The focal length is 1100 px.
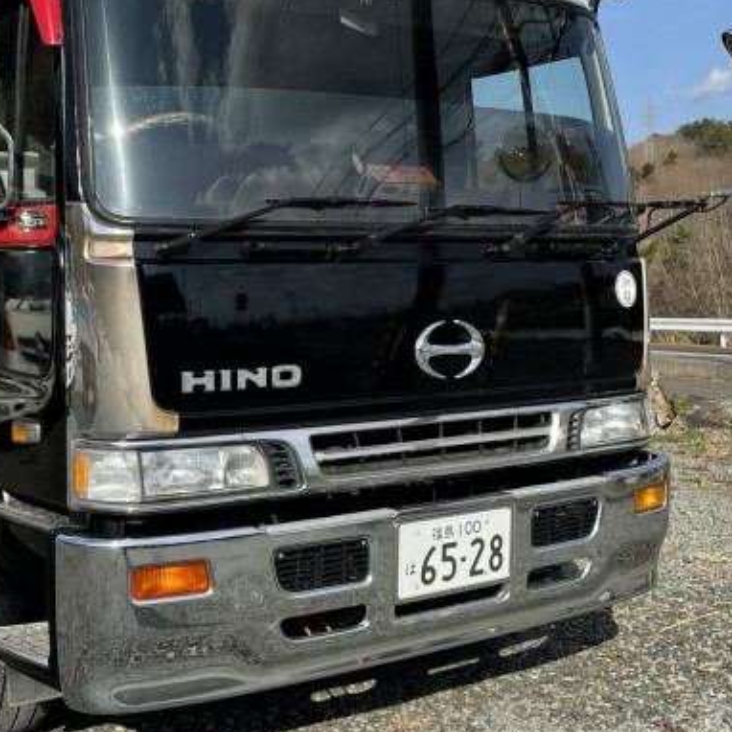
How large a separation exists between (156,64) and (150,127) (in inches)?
7.4

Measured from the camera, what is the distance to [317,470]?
3.06 m

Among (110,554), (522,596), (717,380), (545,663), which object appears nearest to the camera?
(110,554)

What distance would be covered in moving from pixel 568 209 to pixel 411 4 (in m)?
0.87

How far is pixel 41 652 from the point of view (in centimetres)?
300

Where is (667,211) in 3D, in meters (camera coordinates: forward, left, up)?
(3.90, -1.07, 0.55)

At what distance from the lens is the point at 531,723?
3854 mm

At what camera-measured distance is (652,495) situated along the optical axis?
390 centimetres

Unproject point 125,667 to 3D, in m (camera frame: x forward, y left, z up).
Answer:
(2.88, 0.62, -0.78)

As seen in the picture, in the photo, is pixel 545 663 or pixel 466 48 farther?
pixel 545 663

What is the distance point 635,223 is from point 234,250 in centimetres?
165

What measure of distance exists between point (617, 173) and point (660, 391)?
23.3ft

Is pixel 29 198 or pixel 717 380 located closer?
pixel 29 198

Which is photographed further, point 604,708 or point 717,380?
point 717,380

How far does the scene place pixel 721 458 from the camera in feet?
30.2

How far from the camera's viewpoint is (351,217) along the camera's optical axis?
3187mm

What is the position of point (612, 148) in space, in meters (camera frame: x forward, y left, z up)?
(4.02, -0.90, 0.80)

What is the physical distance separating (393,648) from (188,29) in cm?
187

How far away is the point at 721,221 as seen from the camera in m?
28.7

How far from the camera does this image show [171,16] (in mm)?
3042

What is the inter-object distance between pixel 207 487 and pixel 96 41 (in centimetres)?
125

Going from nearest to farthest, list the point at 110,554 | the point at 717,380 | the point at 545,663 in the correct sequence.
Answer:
the point at 110,554 → the point at 545,663 → the point at 717,380

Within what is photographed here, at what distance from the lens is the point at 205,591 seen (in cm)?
290
